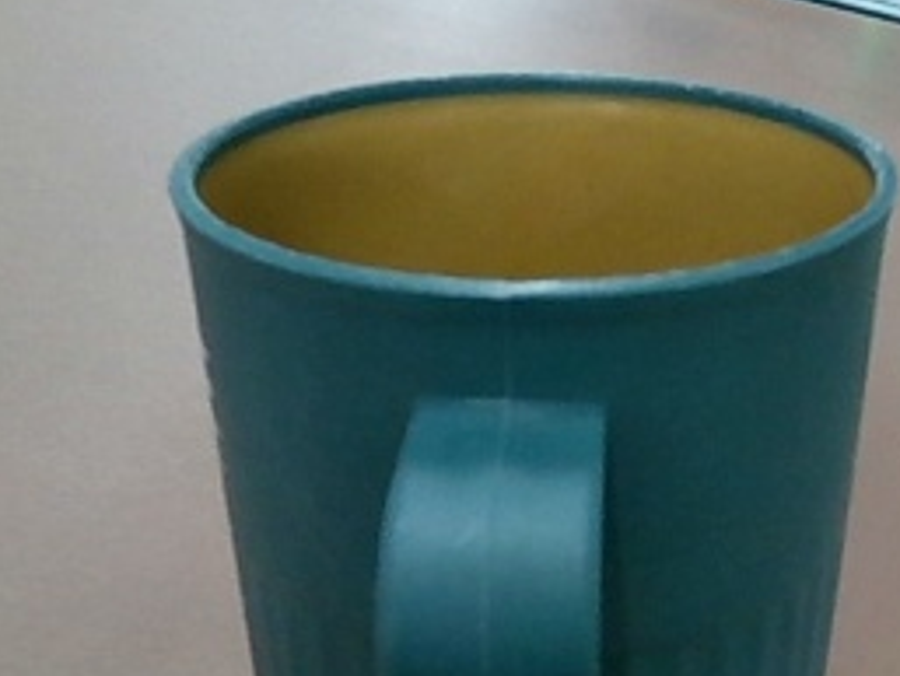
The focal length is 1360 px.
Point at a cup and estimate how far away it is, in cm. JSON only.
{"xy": [537, 323], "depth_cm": 12.0}
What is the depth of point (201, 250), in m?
0.134
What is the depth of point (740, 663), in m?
0.147
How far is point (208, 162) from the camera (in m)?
0.152
